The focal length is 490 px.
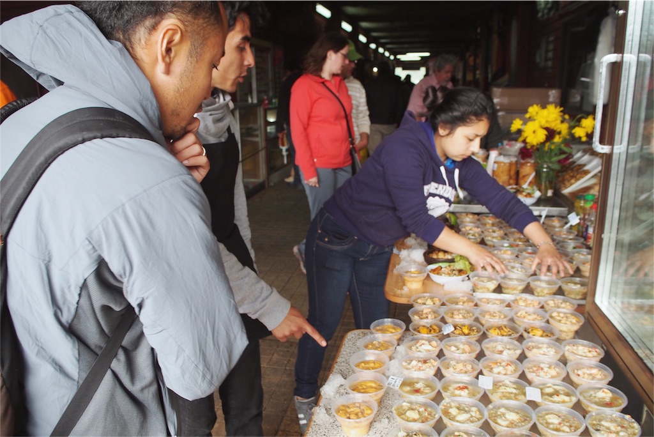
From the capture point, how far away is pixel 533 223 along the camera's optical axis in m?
2.59

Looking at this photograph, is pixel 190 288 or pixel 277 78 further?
pixel 277 78

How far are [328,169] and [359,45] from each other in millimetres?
11820

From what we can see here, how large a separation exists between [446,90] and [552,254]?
0.98m

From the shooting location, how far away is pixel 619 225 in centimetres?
183

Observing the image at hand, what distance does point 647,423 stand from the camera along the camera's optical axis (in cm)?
169

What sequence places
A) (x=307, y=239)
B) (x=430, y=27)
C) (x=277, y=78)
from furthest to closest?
(x=430, y=27)
(x=277, y=78)
(x=307, y=239)

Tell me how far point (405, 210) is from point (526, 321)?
0.72 metres

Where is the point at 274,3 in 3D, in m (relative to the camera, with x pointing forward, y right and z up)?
(8.47, -0.92, 3.75)

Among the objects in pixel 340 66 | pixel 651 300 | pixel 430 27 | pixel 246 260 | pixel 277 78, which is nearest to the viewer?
pixel 651 300

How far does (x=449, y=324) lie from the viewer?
200 cm

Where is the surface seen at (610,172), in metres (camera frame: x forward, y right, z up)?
(1.77, 1.03, 0.17)

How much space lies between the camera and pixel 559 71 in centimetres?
695

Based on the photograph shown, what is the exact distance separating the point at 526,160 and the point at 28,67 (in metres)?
3.61

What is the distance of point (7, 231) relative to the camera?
88 centimetres

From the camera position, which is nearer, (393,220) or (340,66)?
(393,220)

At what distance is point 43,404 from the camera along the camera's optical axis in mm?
983

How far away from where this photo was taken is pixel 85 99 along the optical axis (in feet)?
2.97

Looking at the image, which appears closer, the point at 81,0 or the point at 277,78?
the point at 81,0

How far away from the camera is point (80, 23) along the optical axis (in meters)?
0.95

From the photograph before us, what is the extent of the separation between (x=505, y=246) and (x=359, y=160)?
2.24 meters

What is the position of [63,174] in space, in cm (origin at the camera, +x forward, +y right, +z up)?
(85, -46, 8)

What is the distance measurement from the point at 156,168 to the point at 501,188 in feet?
7.50
